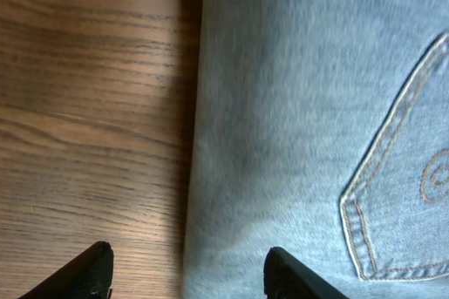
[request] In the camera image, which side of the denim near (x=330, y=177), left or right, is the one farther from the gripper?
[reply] right
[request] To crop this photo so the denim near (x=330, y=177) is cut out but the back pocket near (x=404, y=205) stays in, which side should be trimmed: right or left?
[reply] left
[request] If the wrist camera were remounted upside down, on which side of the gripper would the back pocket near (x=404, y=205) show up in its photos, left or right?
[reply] left
